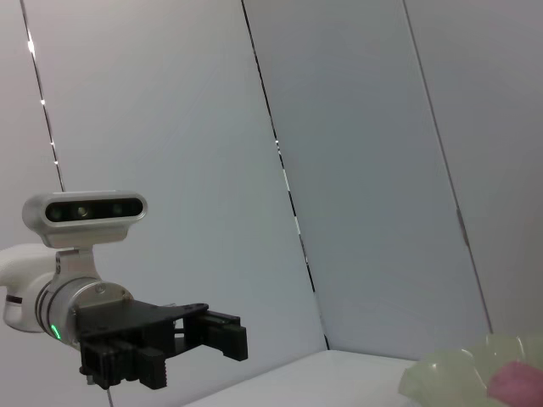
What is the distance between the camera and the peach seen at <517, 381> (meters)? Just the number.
0.496

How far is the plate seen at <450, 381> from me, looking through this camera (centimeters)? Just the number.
57.5

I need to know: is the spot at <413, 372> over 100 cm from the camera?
no

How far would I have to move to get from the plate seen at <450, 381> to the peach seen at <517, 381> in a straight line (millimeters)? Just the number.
92

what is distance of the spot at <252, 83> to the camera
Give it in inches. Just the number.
40.1

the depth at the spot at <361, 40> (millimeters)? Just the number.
753

